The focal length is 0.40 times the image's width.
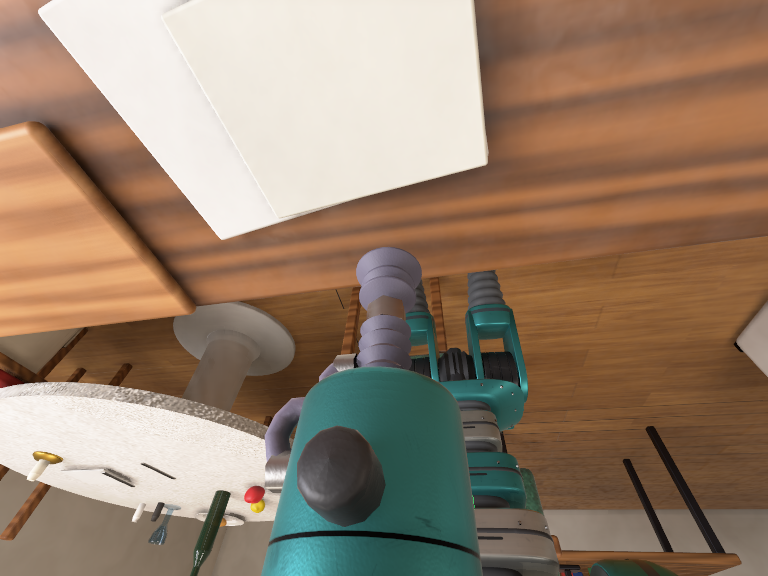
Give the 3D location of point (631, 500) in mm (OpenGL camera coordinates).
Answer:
(2713, -2329, -3589)

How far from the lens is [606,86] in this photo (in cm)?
25.0

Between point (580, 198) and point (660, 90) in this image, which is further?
point (580, 198)

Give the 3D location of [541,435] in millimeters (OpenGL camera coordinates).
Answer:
(1266, -1186, -2633)

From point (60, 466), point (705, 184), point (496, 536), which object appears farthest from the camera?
point (60, 466)

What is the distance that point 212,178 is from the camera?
11.84 inches

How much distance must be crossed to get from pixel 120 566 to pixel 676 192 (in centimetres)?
479.3

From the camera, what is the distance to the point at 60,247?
35.9 cm

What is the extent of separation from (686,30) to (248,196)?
0.359 meters

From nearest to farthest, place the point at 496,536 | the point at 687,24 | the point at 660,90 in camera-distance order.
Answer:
1. the point at 687,24
2. the point at 660,90
3. the point at 496,536

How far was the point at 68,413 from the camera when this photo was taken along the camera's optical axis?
1.016 meters

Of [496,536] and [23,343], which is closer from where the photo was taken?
[496,536]

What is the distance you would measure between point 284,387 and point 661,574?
223.8cm

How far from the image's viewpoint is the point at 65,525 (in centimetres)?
272.1

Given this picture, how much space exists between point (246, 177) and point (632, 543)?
205.75 inches

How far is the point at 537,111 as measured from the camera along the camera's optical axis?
263mm

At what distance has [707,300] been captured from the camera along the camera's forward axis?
62.20 inches

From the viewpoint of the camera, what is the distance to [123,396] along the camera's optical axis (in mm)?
957

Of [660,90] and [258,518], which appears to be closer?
[660,90]

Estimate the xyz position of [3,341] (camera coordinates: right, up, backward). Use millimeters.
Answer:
(-1260, -177, -1084)

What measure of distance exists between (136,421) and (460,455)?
1.309 metres

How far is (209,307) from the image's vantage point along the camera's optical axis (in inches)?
67.94

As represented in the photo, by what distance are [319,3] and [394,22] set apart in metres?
0.049
